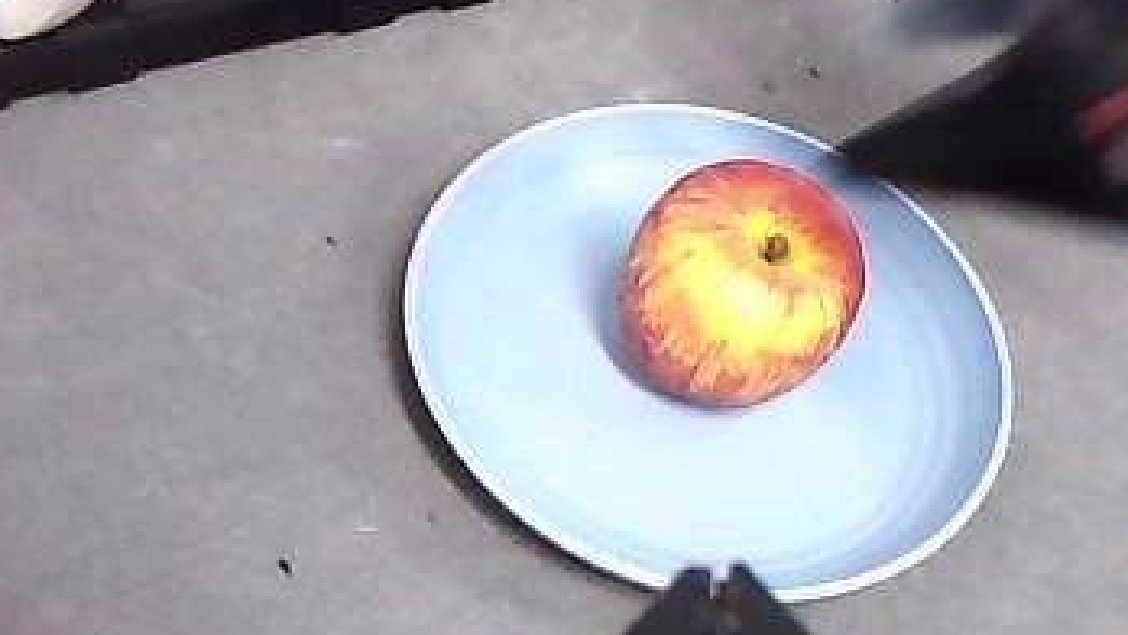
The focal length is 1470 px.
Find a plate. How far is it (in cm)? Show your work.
Location: (831, 484)
Endpoints: (404, 321), (1011, 378)
Size in pixels = sqrt((1011 - 404)^2 + (378 - 321)^2) = 610 px
Real size: about 19.7 cm
Depth = focal length * real size / size in pixels = 1470 * 19.7 / 610 = 47.5 cm
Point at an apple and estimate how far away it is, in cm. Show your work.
Location: (743, 264)
Endpoints: (703, 401), (781, 167)
Size in pixels = sqrt((781 - 703)^2 + (401 - 167)^2) = 247 px
Real size: about 8.0 cm
Depth = focal length * real size / size in pixels = 1470 * 8.0 / 247 = 47.6 cm
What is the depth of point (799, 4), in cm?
61.9
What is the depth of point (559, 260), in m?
0.49
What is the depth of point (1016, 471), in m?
0.49
